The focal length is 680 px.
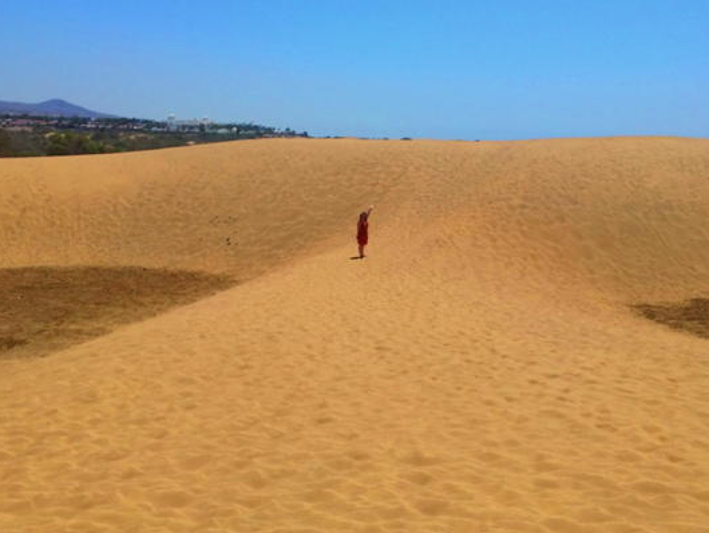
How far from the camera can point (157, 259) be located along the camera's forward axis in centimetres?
2133

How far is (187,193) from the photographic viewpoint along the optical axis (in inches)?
1004

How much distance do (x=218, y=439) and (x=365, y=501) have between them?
6.47 ft

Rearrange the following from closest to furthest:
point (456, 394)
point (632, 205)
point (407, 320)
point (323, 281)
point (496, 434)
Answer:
point (496, 434)
point (456, 394)
point (407, 320)
point (323, 281)
point (632, 205)

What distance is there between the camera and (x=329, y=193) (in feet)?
77.6

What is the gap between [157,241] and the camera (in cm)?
2251

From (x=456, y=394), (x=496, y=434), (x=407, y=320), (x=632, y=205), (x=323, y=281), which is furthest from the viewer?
(x=632, y=205)

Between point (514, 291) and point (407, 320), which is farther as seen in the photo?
point (514, 291)

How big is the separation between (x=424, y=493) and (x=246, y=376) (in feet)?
12.0

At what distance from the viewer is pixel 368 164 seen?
25.5m

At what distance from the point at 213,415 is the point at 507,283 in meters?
9.21

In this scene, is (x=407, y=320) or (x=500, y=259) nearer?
(x=407, y=320)

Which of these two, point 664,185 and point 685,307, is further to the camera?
point 664,185

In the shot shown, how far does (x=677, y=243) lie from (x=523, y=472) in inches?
576

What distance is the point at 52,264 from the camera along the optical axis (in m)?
20.8

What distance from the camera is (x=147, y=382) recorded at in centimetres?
807

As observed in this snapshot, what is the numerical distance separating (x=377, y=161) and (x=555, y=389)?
18.9 metres

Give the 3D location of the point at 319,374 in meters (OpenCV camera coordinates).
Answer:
(-0.43, 1.29, 8.23)

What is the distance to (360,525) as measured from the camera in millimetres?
4548

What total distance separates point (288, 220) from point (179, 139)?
6036 centimetres

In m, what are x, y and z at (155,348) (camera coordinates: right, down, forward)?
(-2.73, 1.13, 9.42)

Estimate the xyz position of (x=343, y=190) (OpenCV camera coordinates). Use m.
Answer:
(-0.39, -2.62, 23.66)

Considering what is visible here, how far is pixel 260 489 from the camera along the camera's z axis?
5.29 m
